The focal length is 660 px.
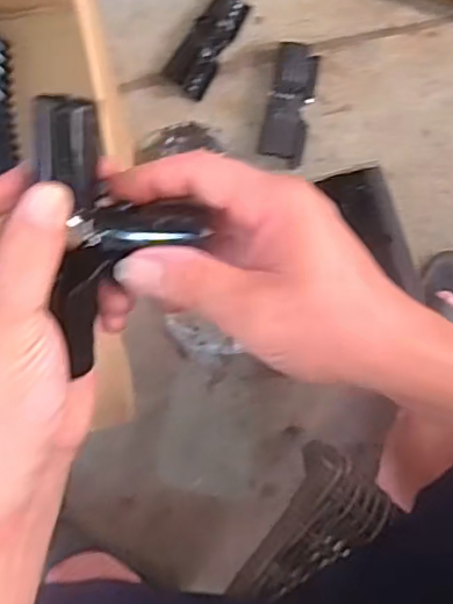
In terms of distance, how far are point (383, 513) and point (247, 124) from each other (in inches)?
16.67

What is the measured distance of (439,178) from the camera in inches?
29.50

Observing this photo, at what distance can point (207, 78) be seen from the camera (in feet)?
2.371

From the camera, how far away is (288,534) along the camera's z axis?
569 mm

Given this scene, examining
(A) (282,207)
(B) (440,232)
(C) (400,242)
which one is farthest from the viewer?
(B) (440,232)

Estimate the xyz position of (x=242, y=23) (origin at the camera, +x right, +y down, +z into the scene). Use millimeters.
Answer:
(18, -325, 723)

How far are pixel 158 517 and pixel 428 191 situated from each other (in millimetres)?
471

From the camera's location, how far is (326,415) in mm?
774

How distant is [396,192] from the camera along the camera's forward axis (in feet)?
2.454

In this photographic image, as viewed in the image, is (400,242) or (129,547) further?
(129,547)

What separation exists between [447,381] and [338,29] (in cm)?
57.3

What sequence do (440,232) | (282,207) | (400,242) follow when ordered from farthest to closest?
(440,232)
(400,242)
(282,207)

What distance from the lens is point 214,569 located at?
759mm

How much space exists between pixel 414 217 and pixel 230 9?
12.67 inches

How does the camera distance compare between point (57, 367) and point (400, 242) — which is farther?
point (400, 242)

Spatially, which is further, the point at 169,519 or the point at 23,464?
the point at 169,519

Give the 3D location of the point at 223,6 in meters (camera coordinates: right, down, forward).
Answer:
(-0.004, -0.337, 0.704)

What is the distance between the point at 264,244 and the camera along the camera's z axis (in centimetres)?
28.8

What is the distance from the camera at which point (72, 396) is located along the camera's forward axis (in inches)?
12.98

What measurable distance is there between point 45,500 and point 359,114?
1.821 ft

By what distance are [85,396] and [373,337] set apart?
0.479 feet

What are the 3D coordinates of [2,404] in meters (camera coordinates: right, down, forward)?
(-0.095, 0.041, 0.296)

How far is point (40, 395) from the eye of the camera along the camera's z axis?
0.304 meters
